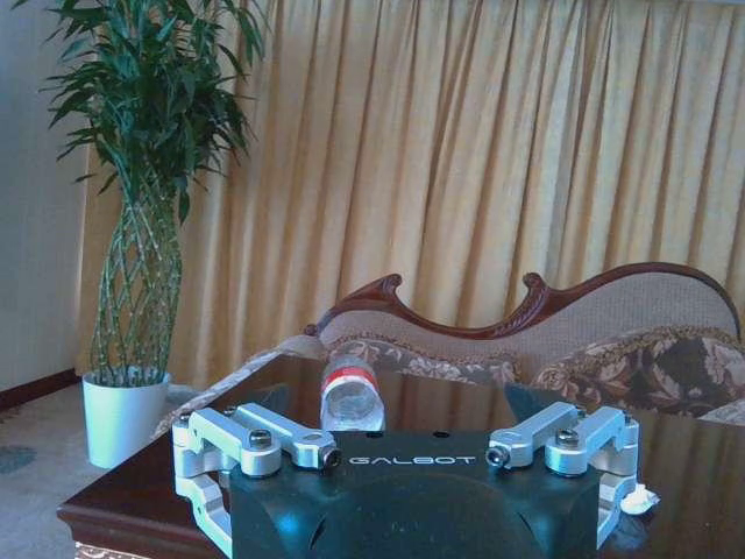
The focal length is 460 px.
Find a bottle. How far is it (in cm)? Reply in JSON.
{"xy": [353, 407], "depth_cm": 43.7}
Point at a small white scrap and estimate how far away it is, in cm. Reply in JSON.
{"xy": [645, 500], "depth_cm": 38.3}
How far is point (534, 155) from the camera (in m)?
2.297
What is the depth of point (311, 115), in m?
2.394
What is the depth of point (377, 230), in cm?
241.9
